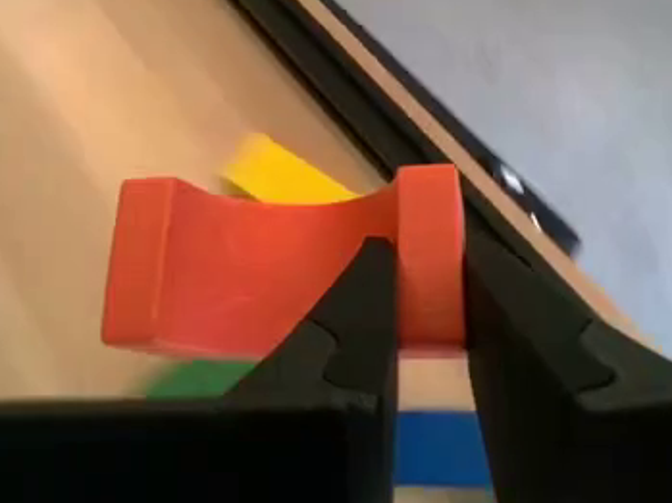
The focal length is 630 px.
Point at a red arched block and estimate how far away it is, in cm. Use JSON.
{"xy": [228, 264], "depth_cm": 11.3}
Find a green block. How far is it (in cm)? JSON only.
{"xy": [201, 376], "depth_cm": 21.7}
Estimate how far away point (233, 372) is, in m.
0.217
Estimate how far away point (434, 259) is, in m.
0.100
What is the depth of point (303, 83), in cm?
29.4
